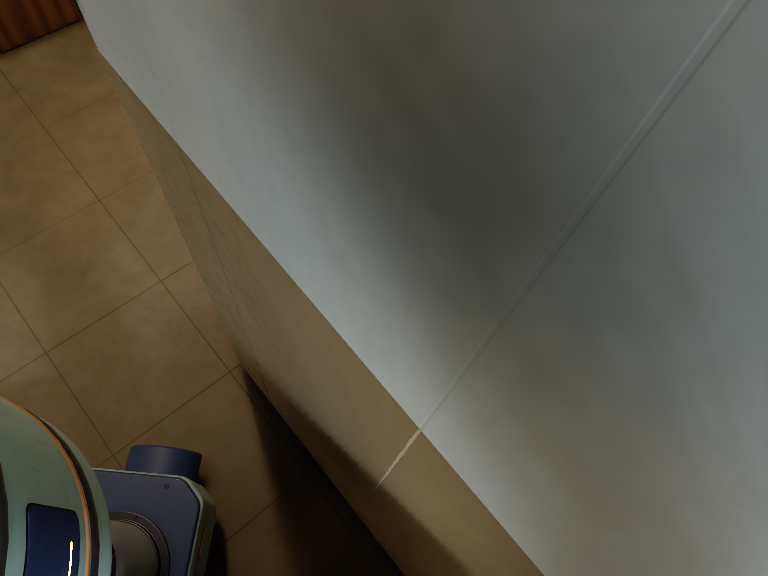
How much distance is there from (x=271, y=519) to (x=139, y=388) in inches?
17.21

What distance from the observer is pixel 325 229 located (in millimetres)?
326

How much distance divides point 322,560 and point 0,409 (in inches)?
37.23

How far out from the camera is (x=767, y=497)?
0.162 metres

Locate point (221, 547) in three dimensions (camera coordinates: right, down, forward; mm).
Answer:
(-348, 556, 1231)

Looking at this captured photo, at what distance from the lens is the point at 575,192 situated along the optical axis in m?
0.151

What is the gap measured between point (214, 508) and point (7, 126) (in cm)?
124.9

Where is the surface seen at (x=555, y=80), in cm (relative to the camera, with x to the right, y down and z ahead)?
(4.0, -4.9, 13.5)

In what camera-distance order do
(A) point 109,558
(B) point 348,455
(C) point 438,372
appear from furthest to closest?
(B) point 348,455 → (A) point 109,558 → (C) point 438,372

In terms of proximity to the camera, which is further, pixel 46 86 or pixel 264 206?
pixel 46 86

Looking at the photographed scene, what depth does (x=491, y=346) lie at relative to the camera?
245 millimetres

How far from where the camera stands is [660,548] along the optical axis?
23.1 centimetres

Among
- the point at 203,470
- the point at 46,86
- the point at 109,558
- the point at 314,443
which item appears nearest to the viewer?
the point at 109,558

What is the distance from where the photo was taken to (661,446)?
18.8 centimetres

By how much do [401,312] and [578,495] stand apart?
123 mm

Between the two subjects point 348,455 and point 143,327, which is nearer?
point 348,455

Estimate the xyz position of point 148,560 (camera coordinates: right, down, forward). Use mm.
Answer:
(-385, 446, 940)

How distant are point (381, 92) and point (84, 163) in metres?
1.657

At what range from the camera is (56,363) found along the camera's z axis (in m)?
1.363

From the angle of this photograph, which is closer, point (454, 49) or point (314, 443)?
point (454, 49)

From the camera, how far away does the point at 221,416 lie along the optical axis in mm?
1346

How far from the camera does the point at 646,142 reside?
12.5 centimetres

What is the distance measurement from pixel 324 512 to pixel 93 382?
621 millimetres
